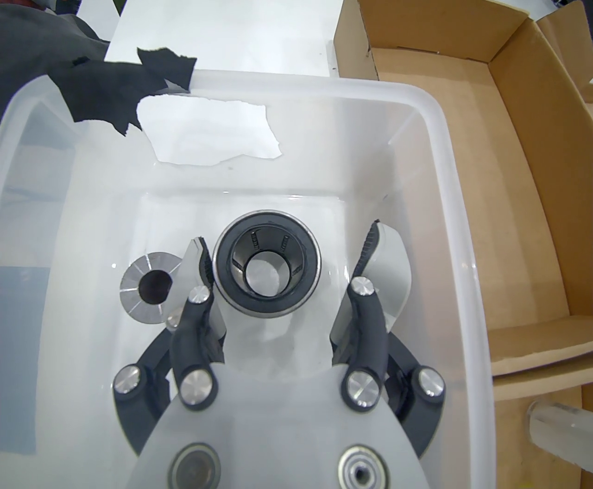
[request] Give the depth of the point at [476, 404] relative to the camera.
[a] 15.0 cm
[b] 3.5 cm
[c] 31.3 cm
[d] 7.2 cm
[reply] d
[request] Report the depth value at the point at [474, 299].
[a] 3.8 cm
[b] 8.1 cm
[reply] b
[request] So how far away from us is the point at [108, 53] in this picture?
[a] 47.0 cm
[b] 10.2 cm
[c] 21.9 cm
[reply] c
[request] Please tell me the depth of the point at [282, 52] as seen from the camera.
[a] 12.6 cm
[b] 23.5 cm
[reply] b
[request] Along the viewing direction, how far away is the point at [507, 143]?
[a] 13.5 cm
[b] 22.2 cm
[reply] b
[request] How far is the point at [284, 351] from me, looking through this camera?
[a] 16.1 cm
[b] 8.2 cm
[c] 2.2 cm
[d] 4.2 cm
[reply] a
